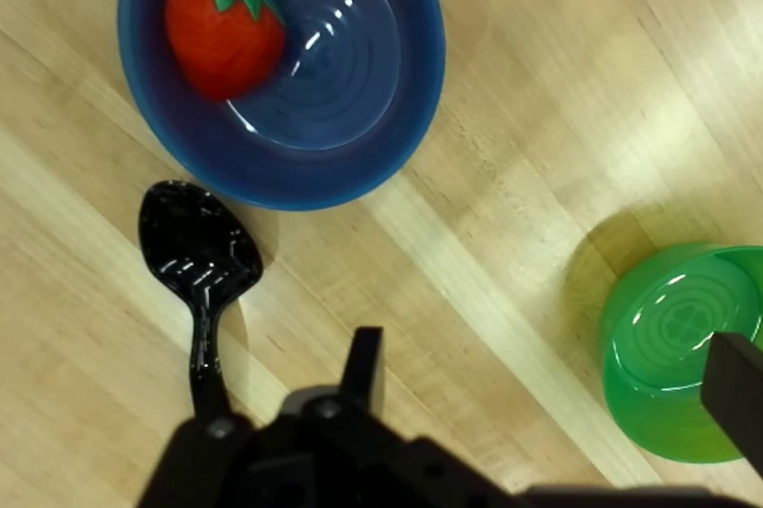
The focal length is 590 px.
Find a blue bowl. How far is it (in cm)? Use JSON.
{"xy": [327, 172], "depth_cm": 25.7}
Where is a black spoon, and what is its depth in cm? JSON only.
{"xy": [203, 336], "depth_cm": 30.3}
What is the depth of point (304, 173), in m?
0.258
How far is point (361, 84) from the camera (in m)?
0.261
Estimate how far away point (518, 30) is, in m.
0.274
